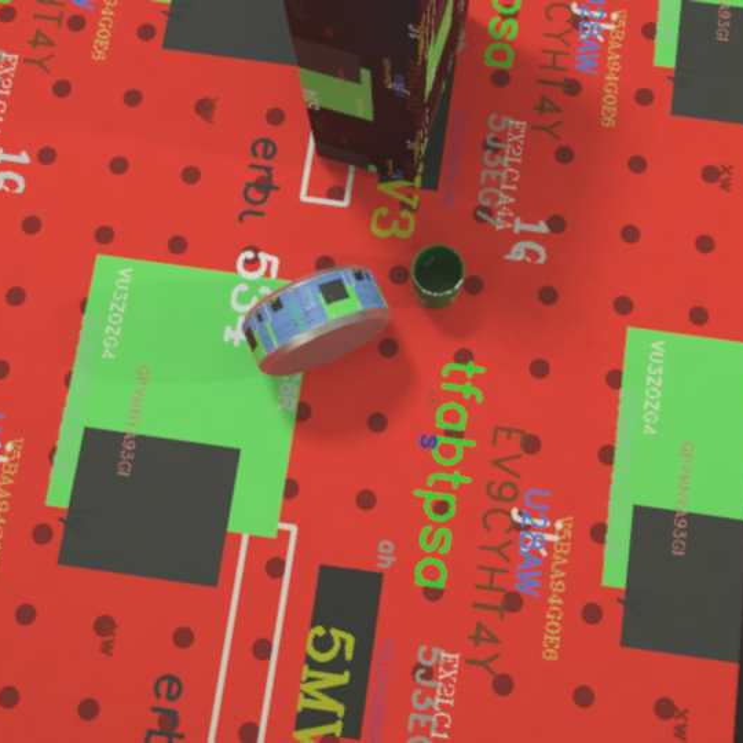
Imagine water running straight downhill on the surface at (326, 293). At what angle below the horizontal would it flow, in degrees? 15°
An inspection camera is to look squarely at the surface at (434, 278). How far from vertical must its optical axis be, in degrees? 0°
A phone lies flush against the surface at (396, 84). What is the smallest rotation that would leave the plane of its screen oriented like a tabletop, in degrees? 90°
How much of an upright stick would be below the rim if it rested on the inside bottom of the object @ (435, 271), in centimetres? 3.3 centimetres
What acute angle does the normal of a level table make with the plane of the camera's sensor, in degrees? 79°
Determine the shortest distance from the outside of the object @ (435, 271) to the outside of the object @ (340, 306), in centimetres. 2.2 centimetres
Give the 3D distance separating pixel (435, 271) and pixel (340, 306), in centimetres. 10.4 centimetres
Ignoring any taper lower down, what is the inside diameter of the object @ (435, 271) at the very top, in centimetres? 3.0 centimetres
